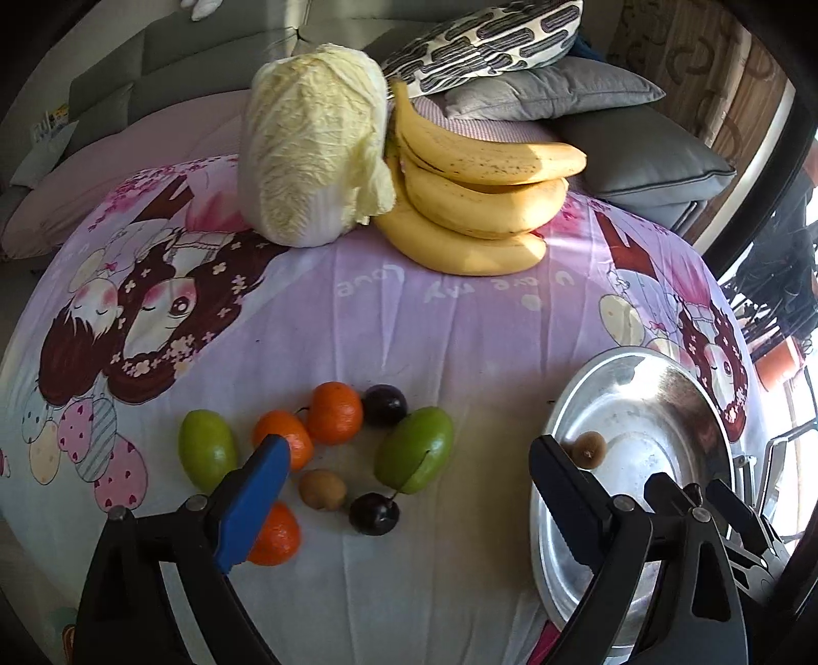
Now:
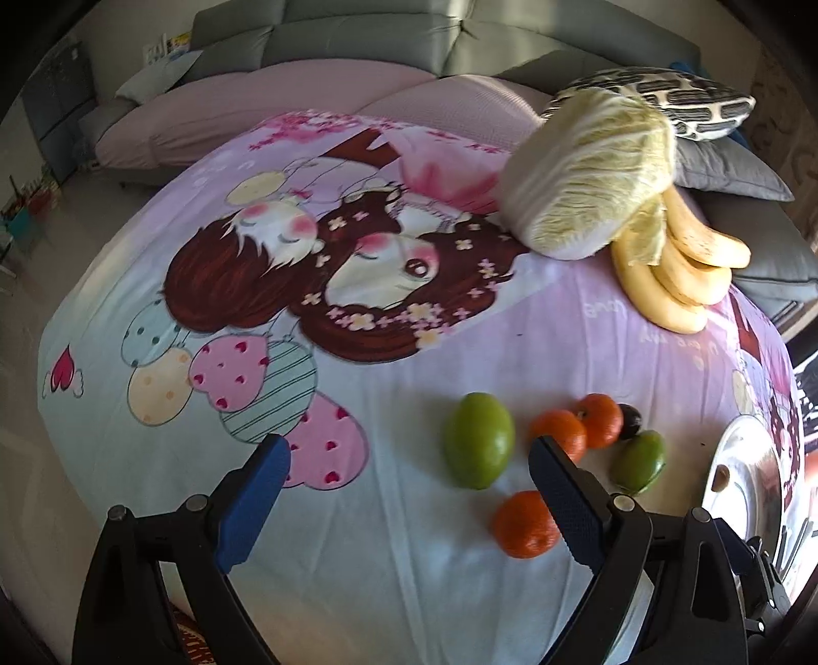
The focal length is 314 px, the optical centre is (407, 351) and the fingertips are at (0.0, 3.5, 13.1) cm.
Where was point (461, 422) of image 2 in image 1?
[181, 441]
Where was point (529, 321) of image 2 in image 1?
[269, 323]
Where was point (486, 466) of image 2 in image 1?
[202, 478]
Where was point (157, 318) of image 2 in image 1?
[37, 402]
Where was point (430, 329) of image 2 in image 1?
[184, 359]
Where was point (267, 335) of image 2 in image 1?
[92, 397]
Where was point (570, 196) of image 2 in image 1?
[269, 186]
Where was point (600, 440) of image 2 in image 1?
[331, 434]
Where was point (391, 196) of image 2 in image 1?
[169, 244]
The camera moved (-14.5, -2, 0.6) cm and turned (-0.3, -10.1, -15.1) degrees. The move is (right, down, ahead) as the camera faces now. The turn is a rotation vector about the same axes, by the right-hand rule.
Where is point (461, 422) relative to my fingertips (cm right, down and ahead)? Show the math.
Match in image 1: (181, 441)
Lens distortion: too large to triangulate
Estimated depth ≈ 16.2 cm
Right of the camera = (x − centre x) × depth / focal length = (461 − 407) × 16.2 / 314 = 2.8 cm
Down from the camera = (y − centre y) × depth / focal length = (422 − 351) × 16.2 / 314 = 3.7 cm
From the fingertips = (right, down, depth) − fingertips = (2.8, 3.7, 16.2) − (0.0, 3.5, 13.1) = (2.8, 0.2, 3.1) cm
Is that point where the fingertips would close? no
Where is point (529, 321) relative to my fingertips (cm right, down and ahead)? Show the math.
Match in image 1: (269, 323)
Lens distortion: too large to triangulate
Estimated depth ≈ 22.3 cm
Right of the camera ≈ 9.2 cm
Down from the camera ≈ -2.3 cm
From the fingertips = (right, down, depth) − fingertips = (9.2, -2.3, 22.3) − (0.0, 3.5, 13.1) = (9.2, -5.8, 9.2) cm
Is that point where the fingertips would close? no
